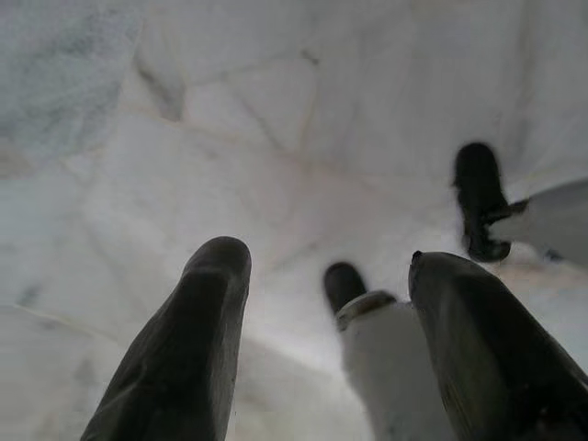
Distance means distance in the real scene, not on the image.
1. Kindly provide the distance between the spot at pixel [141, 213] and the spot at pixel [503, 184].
The spot at pixel [141, 213] and the spot at pixel [503, 184] sit about 605 mm from each other.
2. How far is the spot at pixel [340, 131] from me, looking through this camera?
The estimated depth of the spot at pixel [340, 131] from the camera is 603 mm.
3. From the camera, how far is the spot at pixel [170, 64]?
The range from the camera to the spot at pixel [170, 64] is 589 mm.
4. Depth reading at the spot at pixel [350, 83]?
The spot at pixel [350, 83] has a depth from the camera of 596 mm.
